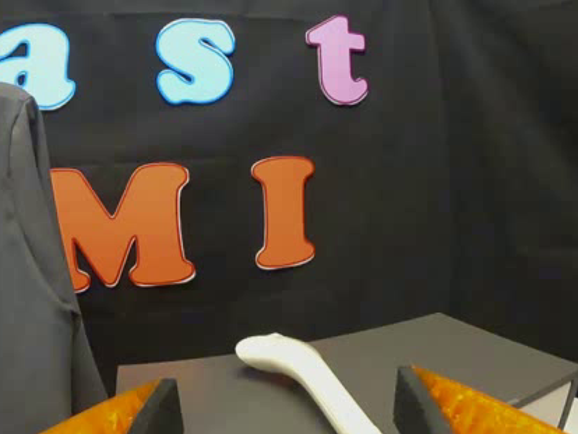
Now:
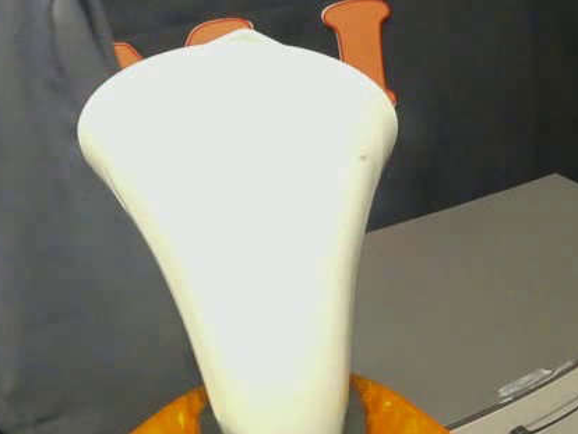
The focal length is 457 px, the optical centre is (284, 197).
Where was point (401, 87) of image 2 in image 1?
[319, 243]
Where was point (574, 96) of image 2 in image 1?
[487, 243]
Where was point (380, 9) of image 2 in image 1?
[305, 166]
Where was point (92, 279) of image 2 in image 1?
out of view
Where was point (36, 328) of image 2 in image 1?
out of view
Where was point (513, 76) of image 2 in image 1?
[430, 226]
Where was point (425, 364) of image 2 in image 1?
out of view
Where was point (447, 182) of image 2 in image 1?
[359, 323]
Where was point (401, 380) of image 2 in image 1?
out of view
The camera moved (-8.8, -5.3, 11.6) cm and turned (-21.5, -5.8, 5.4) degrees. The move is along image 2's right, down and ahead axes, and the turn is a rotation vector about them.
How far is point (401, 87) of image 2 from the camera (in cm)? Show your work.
Match in image 1: (319, 243)
Lens distortion: too large to triangulate
Estimated depth ≈ 114.2 cm
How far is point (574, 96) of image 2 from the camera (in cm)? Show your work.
Match in image 1: (487, 243)
Lens distortion: too large to triangulate
Estimated depth ≈ 115.2 cm
